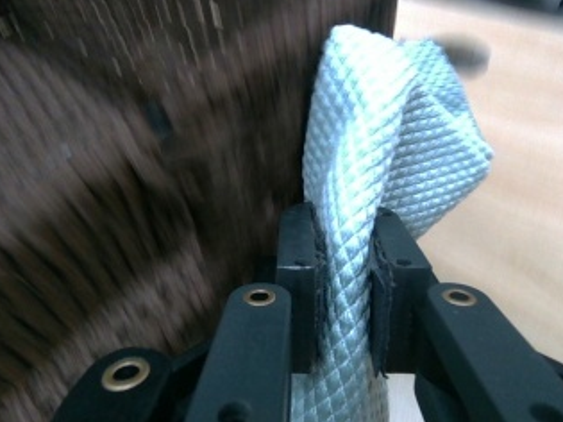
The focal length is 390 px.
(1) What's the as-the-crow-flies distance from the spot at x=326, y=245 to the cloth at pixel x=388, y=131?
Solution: Somewhere around 0.030 m.
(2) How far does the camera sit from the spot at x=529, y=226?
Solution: Its depth is about 0.187 m.
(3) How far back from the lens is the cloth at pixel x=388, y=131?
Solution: Roughly 0.087 m from the viewpoint.
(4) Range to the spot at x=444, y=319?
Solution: That's 0.062 m.
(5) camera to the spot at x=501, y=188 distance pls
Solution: Estimated at 0.203 m.
